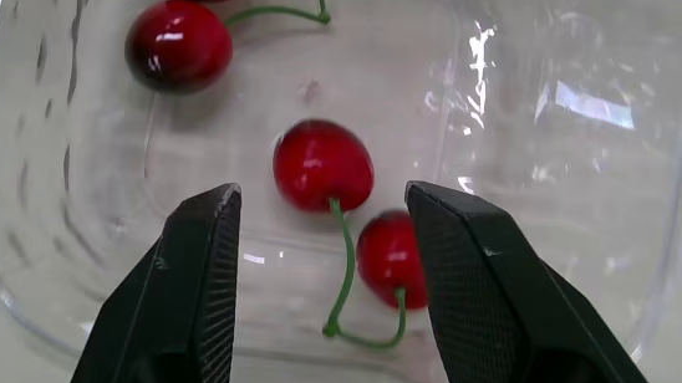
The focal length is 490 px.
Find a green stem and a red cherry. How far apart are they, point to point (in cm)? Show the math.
Green stem: pixel (274, 9), depth ≈ 16.4 cm
Red cherry: pixel (177, 40), depth ≈ 13.9 cm
Offset across the image ≈ 3.2 cm
Depth offset = 16.4 - 13.9 = 2.5 cm
Total distance = √(offset across the image² + depth offset²) = √(3.2² + 2.5²) = 4.1 cm
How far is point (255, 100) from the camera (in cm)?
17.0
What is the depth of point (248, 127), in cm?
16.9
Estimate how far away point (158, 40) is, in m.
0.138
